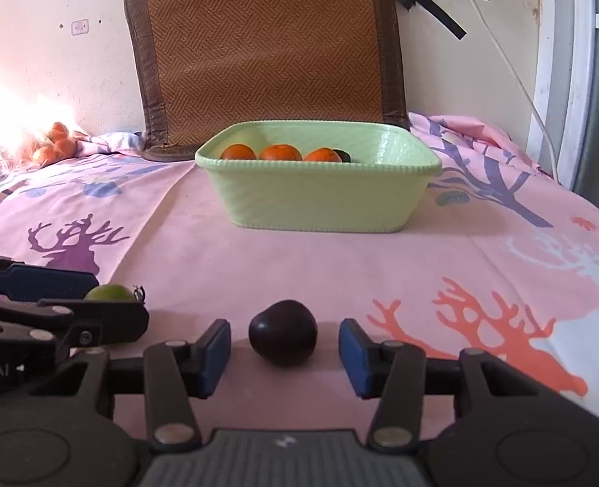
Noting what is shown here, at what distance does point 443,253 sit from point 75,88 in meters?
0.595

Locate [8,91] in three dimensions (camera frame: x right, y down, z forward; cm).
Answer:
(-52.8, -28.0, 47.7)

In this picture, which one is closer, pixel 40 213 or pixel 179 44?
pixel 40 213

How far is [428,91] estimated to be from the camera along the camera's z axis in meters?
0.512

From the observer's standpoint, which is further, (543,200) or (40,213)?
(543,200)

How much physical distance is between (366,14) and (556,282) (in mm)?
422

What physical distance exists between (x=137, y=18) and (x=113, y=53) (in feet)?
0.237

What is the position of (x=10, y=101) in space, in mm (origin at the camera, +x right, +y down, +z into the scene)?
(-526, -262, 487)

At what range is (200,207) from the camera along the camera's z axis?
29.8 cm

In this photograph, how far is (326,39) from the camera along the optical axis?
458 mm

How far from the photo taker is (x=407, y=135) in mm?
320

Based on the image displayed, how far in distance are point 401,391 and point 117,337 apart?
11.9 centimetres

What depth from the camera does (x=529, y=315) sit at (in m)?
0.178

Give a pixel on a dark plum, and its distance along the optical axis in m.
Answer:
[283,331], 0.137 m

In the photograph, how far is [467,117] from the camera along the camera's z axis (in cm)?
50.4

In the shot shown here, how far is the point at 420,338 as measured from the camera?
16.9cm

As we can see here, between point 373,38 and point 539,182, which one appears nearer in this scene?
point 539,182

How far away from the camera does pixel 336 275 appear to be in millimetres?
215
